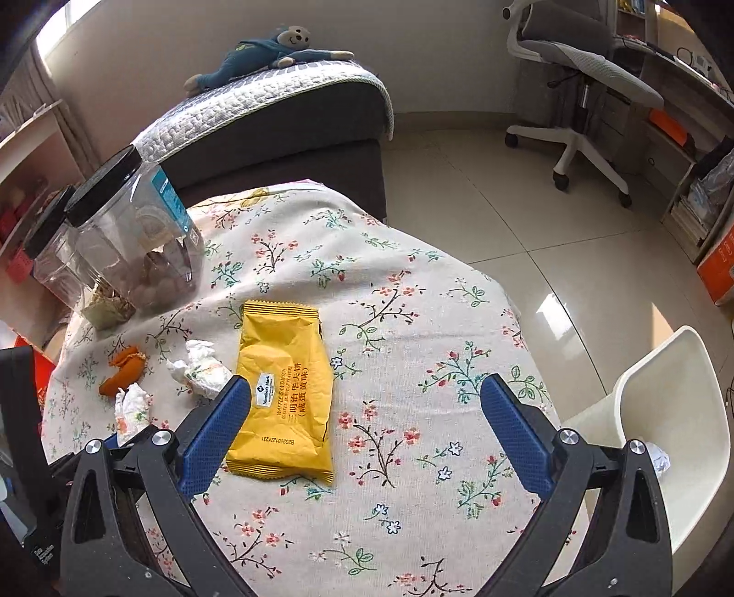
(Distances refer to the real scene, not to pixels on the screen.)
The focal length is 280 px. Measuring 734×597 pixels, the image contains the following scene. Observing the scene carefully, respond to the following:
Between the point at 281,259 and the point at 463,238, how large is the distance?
19.56 inches

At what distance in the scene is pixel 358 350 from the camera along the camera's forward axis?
0.205 metres

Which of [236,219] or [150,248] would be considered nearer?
[150,248]

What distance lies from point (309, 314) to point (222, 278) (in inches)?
4.56

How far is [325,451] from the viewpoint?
0.503ft

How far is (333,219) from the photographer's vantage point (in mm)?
298

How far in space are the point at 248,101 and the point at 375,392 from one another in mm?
462

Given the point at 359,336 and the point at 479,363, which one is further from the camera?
the point at 359,336

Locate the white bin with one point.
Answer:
(674, 413)

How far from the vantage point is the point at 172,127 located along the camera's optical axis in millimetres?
350

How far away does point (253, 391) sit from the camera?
178 mm

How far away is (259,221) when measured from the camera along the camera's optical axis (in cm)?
28.4

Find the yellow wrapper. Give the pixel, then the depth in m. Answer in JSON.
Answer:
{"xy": [285, 391], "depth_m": 0.182}

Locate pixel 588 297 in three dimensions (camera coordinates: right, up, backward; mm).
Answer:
(505, 6, -504)

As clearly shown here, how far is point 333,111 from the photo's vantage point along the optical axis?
1.275ft

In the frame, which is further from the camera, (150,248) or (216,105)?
(216,105)

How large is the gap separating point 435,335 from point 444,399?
0.162ft

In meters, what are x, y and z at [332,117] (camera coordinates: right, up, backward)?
(-0.058, 0.302, -0.397)

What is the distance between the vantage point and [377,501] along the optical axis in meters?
0.143
